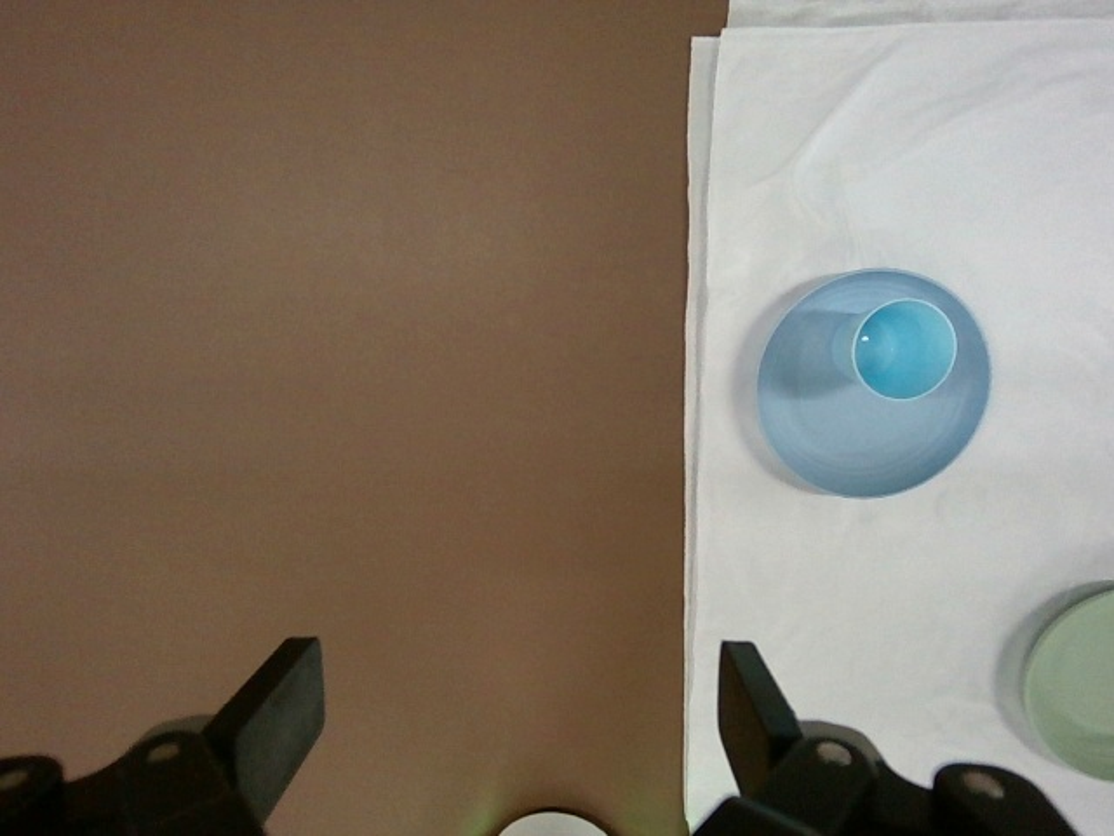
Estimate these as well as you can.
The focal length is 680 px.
- Does the cup need a bigger clear spot on the shelf than the plate @ (853, 443) before the robot sets it down?
- no
- Which would need a bigger patch of clear table to be put down, the plate @ (853, 443) or the cup?
- the plate
